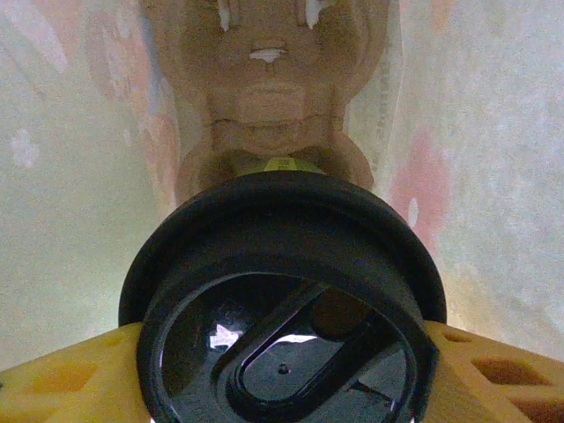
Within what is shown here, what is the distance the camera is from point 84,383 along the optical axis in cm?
6.9

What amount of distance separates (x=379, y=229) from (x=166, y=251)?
0.173ft

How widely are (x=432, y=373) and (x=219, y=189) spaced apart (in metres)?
0.064

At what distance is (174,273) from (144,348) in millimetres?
18

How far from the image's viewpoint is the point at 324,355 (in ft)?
0.275

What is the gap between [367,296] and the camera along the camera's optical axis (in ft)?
0.224

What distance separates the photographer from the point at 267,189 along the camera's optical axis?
8.0cm

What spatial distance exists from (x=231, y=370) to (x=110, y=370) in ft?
0.089

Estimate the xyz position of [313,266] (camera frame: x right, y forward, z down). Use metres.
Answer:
(0.007, 0.067, 0.010)

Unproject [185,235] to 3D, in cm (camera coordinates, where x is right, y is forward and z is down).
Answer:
(-2.2, 8.4, 0.6)

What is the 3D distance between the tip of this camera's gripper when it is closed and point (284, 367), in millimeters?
7

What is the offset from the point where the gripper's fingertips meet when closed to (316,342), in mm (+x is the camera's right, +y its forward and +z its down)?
(8, -10, -4)

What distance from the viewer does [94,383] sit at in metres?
0.064

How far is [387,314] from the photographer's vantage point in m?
0.070

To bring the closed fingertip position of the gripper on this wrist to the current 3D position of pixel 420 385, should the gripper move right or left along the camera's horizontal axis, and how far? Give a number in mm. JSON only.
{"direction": "right", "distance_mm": 31}

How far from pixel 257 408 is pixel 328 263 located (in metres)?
0.048

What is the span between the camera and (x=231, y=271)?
0.222 ft

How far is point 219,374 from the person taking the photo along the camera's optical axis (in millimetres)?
83

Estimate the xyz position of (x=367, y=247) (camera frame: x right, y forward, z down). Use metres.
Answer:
(0.020, 0.079, 0.008)

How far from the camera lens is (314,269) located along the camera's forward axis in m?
0.067
